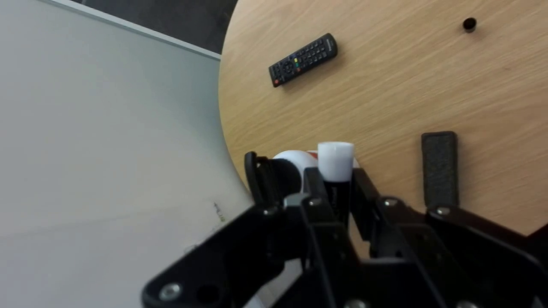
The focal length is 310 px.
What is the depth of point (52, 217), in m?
0.431
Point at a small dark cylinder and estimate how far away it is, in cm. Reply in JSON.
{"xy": [469, 24], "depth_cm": 49.5}
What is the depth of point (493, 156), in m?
0.501
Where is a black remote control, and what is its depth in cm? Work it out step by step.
Position in the image: (318, 51)
Opposite edges: (270, 76), (335, 42)
Size in the image = sqrt((335 - 270)**2 + (76 - 42)**2) = 73 px
Actual size ~ 15.8 cm
Depth = focal length * actual size / size in the image = 310 * 15.8 / 73 = 67.1 cm
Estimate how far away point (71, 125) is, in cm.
57.4
